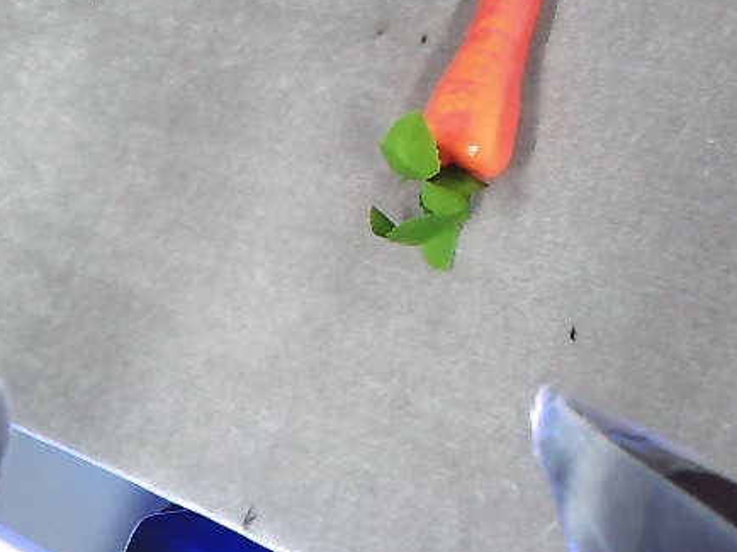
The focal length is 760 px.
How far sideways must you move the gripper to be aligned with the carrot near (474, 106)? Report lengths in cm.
Right by 8.5 centimetres.
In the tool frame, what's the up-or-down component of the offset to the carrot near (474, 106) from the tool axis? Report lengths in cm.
Up by 1.5 centimetres.
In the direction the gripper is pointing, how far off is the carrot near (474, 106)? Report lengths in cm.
21.7 centimetres.
